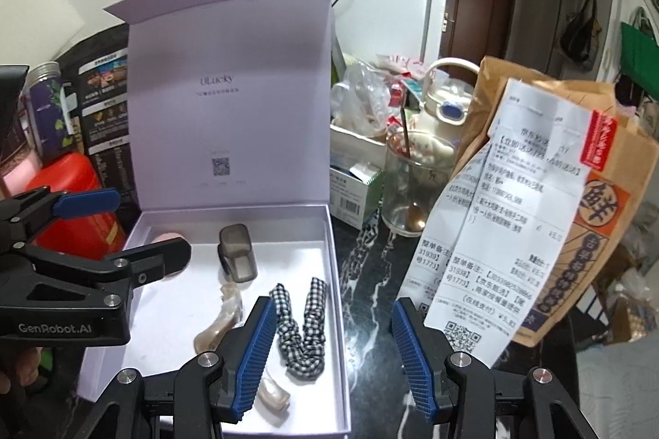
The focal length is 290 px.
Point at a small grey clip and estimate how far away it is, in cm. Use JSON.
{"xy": [235, 248], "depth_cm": 26.7}
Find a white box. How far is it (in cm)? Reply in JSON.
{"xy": [229, 52], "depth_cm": 22.8}
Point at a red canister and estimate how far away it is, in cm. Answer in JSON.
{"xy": [97, 235], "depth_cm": 22.2}
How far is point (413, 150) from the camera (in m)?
0.334
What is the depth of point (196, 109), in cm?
24.6
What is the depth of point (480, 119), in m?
0.187
